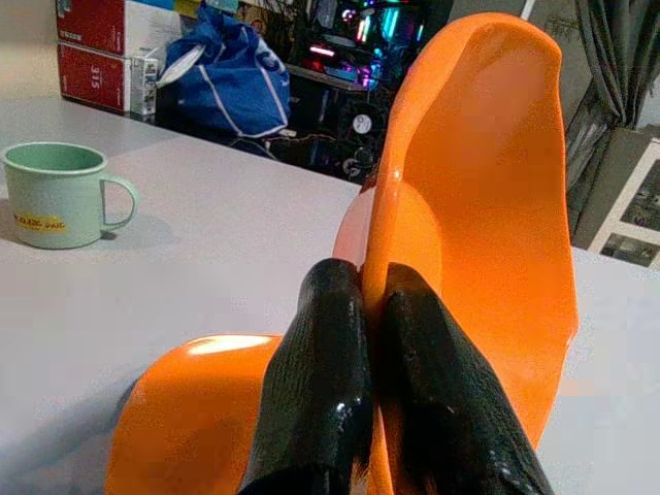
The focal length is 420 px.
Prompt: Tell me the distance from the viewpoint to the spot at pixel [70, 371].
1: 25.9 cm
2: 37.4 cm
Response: 1: 25.9 cm

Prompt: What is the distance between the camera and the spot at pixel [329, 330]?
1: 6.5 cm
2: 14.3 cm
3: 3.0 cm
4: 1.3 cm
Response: 1: 6.5 cm

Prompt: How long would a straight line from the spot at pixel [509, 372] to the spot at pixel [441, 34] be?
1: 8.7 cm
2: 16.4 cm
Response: 2: 16.4 cm

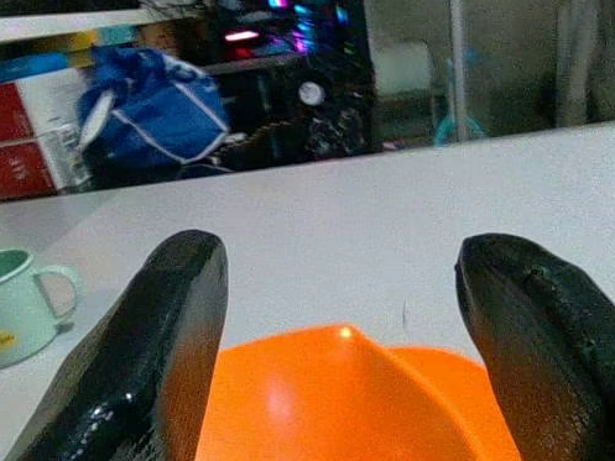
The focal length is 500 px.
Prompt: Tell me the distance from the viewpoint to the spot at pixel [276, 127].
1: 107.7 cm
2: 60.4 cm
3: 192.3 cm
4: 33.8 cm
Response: 1: 107.7 cm

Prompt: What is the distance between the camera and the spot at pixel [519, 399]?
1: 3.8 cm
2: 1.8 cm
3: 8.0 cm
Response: 3: 8.0 cm

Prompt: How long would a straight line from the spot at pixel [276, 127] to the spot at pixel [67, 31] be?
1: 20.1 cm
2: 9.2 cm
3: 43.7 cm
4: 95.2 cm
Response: 3: 43.7 cm

